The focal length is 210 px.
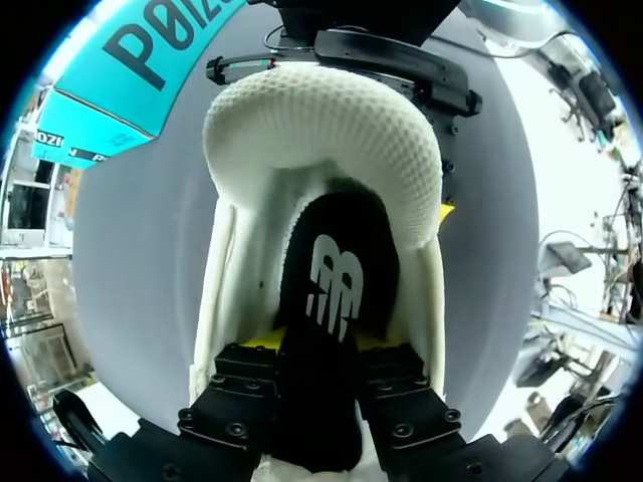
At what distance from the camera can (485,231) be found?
128 mm

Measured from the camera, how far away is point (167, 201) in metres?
0.15

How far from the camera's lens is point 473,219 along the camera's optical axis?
129mm

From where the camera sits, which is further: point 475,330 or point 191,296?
point 191,296

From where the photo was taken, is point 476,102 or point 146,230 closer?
point 476,102

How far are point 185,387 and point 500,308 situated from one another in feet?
1.02

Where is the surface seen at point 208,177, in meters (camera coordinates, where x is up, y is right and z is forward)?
(0.056, -0.093, 0.147)

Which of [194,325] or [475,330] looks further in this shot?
[194,325]

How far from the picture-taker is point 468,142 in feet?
0.42

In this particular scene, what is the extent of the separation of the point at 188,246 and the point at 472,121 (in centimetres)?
26.6

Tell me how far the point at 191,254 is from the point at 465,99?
211mm

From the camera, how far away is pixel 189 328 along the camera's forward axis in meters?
0.15

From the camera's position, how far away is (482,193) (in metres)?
0.13

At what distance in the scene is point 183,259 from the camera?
0.15 meters

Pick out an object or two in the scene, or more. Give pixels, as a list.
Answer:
- black insole (337, 272)

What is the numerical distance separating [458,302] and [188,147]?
260 mm

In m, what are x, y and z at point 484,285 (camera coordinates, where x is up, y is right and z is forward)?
(-0.030, 0.124, 0.128)

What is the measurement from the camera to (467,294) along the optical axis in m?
0.13
